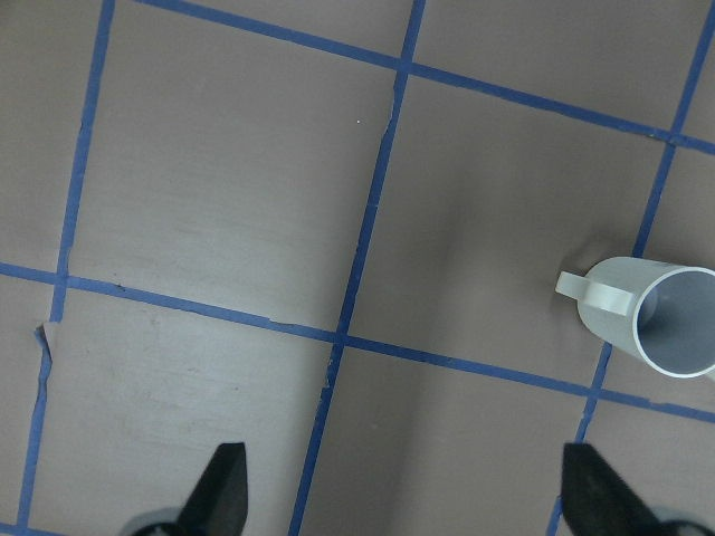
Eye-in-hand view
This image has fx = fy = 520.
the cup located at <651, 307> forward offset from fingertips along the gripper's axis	0.304 m
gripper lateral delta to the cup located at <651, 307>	right: 0.249 m
